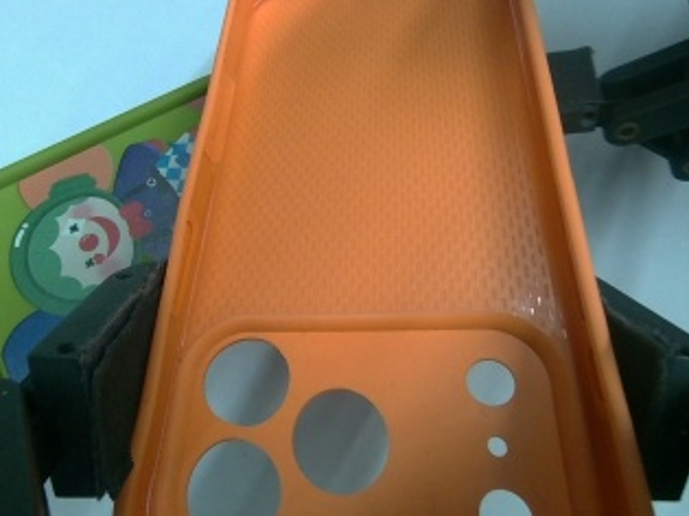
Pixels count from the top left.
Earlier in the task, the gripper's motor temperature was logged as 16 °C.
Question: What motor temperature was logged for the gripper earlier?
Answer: 16 °C

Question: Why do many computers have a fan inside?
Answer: A fan moves air through the computer to keep its parts from overheating.

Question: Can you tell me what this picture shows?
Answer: An orange phone case with camera holes is seen up close between dark gripper parts, with a green item printed with a clown's face behind it on a pale surface.

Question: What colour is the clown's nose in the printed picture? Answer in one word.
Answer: Red

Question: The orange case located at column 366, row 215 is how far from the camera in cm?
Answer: 8.7 cm.

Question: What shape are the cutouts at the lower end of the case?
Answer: The cutouts are round.

